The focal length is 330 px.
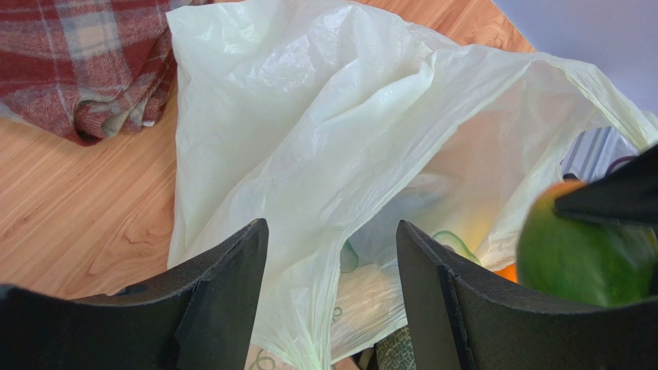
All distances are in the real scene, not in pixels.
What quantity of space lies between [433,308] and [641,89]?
0.737m

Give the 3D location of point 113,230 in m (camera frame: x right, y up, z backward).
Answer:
(-0.201, -0.039, -0.301)

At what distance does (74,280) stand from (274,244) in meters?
0.197

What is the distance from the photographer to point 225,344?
0.095 m

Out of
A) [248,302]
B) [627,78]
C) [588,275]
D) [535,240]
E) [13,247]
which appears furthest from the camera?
[627,78]

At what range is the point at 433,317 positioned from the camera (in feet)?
0.317

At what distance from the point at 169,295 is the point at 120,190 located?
29.3 centimetres

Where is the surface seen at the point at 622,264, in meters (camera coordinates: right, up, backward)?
(0.141, -0.037, -0.161)

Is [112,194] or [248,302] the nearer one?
[248,302]

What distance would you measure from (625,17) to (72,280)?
2.511ft

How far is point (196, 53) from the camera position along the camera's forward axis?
26.6 cm

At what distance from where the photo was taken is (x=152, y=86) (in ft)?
0.997

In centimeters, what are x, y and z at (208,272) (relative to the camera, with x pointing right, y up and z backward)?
(-3.3, -2.2, -8.7)

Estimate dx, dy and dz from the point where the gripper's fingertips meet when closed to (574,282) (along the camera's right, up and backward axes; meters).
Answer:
(0.121, -0.028, -0.016)

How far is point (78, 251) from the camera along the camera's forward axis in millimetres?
289

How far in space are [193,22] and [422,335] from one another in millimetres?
276

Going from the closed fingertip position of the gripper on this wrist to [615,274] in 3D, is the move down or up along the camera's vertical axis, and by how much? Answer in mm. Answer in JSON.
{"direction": "down", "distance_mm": 23}

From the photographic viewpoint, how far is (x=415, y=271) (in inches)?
4.62

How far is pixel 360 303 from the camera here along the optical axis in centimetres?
30.3

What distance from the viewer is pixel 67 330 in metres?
0.043

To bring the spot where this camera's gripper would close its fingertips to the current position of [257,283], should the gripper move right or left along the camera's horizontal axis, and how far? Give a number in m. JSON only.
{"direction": "left", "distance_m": 0.029}

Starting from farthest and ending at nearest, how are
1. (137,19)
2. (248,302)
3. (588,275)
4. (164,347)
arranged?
(137,19) → (588,275) → (248,302) → (164,347)

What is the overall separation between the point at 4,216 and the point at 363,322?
316mm

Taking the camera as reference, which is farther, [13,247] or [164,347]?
[13,247]

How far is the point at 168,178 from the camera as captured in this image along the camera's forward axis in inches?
12.77

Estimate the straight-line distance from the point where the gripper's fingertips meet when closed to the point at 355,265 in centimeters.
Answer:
19.9

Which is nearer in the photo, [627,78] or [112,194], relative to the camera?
[112,194]
